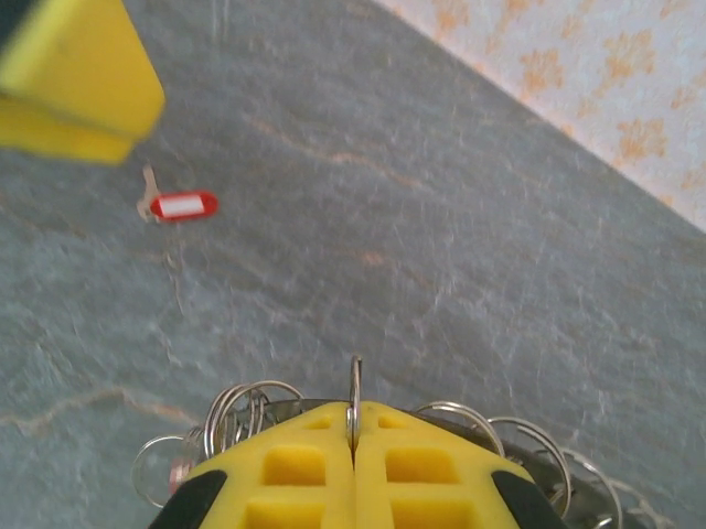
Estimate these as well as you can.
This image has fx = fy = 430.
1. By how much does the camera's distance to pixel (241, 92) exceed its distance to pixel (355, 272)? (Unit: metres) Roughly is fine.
0.08m
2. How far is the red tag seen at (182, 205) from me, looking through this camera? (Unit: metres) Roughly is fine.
0.32m
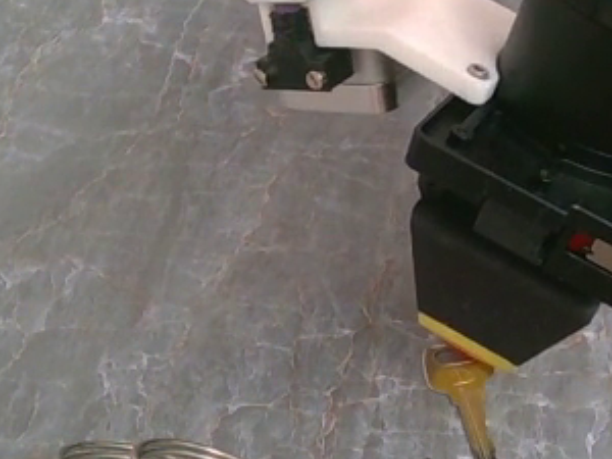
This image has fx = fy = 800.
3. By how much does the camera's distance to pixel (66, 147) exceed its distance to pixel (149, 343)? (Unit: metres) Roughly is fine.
0.06m
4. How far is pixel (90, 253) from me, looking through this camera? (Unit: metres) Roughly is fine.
0.32m
